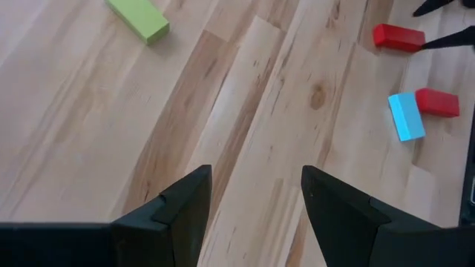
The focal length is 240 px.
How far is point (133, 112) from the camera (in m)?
0.223
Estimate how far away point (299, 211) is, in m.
0.256
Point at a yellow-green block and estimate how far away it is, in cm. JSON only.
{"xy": [144, 18], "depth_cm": 22.6}
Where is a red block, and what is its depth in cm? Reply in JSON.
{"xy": [393, 37], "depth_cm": 31.1}
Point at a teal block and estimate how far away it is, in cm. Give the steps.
Location: (403, 104)
Edge pixels: (400, 93), (413, 138)
Apparent span = sqrt((413 - 400)^2 + (138 - 93)^2) = 47 px
Physical span: about 5.8 cm
Distance = focal length * physical span / apparent span = 240 * 5.8 / 47 = 29.6 cm
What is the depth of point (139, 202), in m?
0.213
